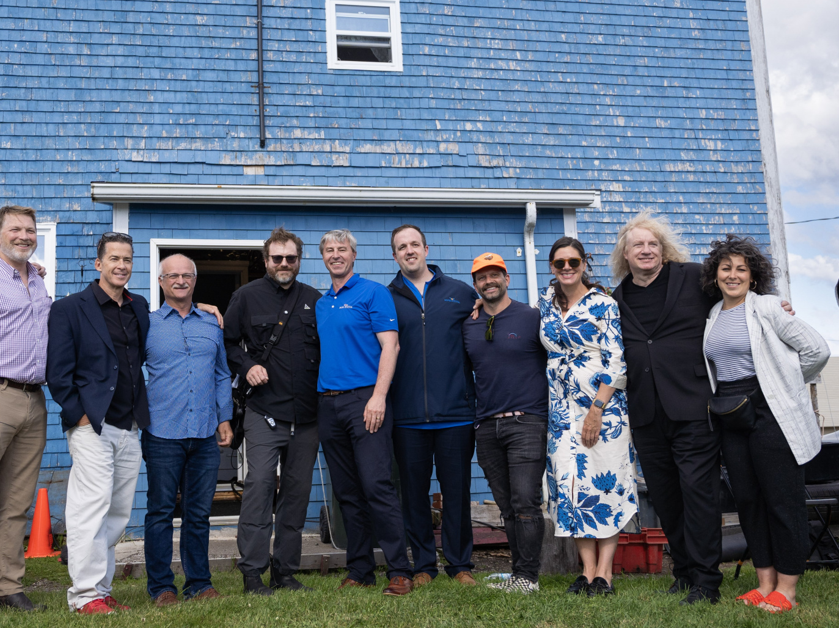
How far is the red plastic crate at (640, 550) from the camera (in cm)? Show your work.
Endpoints: (615, 550), (663, 550)
Physical size ≈ 30.0 cm
Size in pixels = 663 - 615 = 48 px
Focal length ≈ 850 px
Distance from the camera = focal length · physical size / size in pixels = 850 · 30.0 / 48 = 531.2 cm
